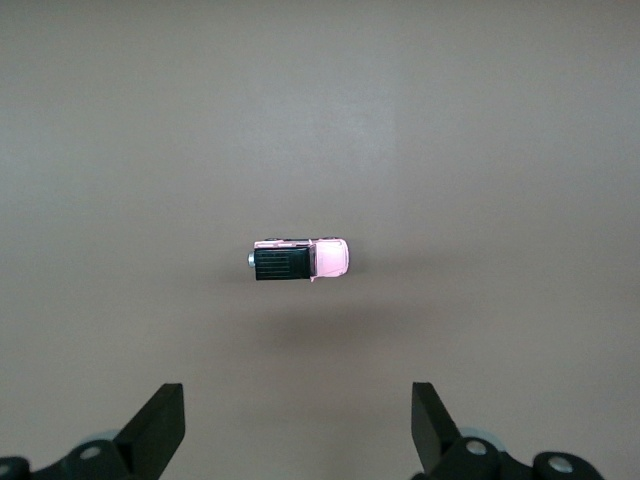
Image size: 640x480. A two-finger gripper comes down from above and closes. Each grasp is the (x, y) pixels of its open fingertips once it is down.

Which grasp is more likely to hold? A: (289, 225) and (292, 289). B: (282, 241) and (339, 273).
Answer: A

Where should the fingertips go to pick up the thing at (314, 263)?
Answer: [[298, 232], [300, 283]]

